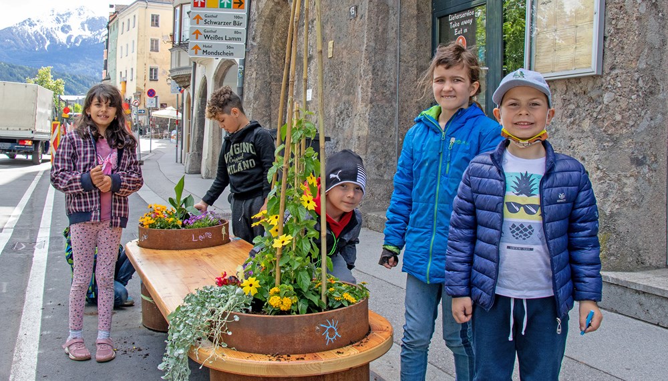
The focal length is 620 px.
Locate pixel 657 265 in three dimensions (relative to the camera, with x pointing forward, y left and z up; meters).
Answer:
(4.89, -2.57, -0.59)

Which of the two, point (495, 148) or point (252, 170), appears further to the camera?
point (252, 170)

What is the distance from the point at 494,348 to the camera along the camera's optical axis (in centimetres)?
253

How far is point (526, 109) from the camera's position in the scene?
8.08 ft

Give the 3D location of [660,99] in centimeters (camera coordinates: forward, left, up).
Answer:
(484, -257, 72)

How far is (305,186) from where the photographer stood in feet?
8.65

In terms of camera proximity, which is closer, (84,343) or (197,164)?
(84,343)

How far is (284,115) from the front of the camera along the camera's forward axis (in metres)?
12.6

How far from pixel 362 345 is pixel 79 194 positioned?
7.80 ft

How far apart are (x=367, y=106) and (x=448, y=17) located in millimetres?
1667

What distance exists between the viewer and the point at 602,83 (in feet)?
16.7

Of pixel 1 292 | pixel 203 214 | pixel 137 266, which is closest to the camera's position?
pixel 137 266

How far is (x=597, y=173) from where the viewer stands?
16.7 ft

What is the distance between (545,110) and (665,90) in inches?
118

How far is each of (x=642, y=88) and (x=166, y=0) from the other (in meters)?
73.3

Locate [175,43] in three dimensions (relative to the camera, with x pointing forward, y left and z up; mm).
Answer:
(26609, 6854, 6363)

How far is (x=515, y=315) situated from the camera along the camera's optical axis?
2.48m

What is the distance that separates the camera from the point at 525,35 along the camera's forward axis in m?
6.04

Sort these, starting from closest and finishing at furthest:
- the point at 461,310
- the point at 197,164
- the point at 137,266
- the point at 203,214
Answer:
the point at 461,310 → the point at 137,266 → the point at 203,214 → the point at 197,164

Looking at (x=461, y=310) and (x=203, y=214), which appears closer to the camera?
(x=461, y=310)

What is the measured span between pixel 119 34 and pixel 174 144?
34.3 metres

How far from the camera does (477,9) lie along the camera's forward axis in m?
7.73

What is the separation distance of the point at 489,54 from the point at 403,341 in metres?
5.18
